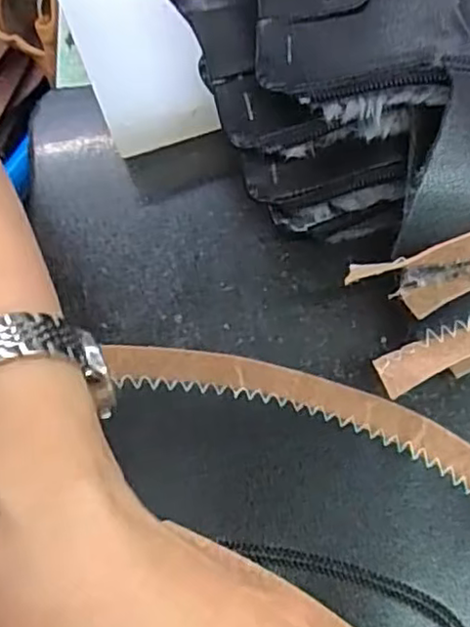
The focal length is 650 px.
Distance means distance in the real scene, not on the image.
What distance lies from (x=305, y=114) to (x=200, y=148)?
0.084 meters

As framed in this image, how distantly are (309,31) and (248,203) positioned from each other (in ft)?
0.265

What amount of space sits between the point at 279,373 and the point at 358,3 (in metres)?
0.141

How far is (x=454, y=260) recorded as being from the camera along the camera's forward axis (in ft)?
0.725

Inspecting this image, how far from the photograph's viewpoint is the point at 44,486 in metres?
0.161

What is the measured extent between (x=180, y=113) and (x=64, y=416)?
0.170m

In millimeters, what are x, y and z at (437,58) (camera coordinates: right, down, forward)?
(73, -92, 223)

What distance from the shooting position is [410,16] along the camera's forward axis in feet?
0.759

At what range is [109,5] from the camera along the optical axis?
0.336 m

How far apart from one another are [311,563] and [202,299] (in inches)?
4.53

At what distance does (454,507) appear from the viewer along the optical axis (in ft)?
0.741

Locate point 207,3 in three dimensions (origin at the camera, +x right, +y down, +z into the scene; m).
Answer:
(-0.009, -0.123, 0.262)

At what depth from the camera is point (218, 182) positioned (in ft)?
0.992

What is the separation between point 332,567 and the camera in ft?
0.733

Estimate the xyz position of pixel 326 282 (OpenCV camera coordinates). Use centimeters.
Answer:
(4.1, -1.3, 27.6)

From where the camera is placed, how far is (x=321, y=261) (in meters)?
0.279

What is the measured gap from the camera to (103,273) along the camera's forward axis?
0.954 ft
